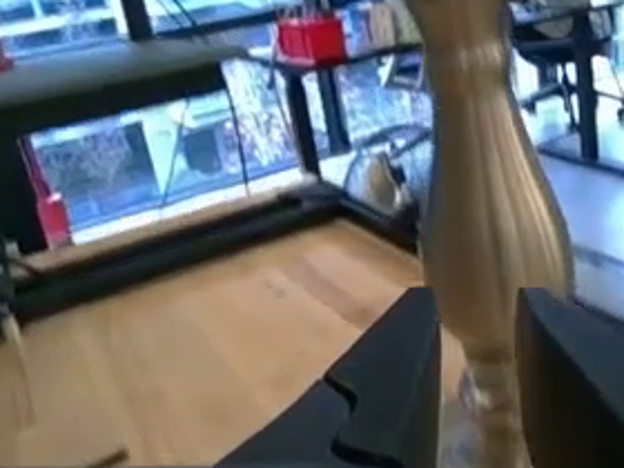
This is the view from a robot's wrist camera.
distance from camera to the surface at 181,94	42.9 inches
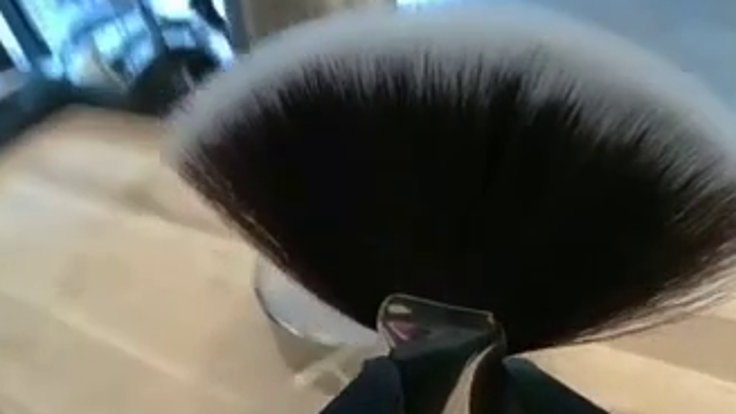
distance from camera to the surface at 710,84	80.6 inches
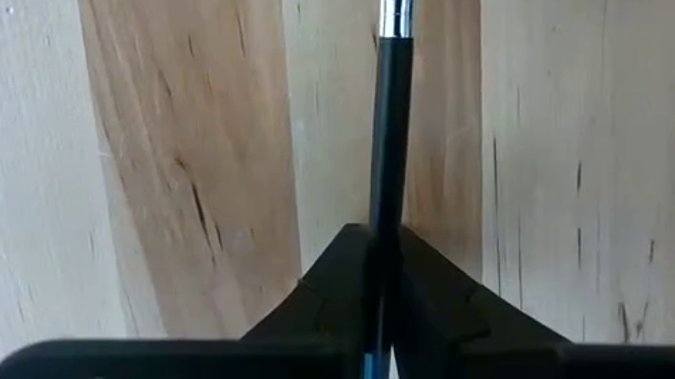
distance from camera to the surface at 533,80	4.0 inches
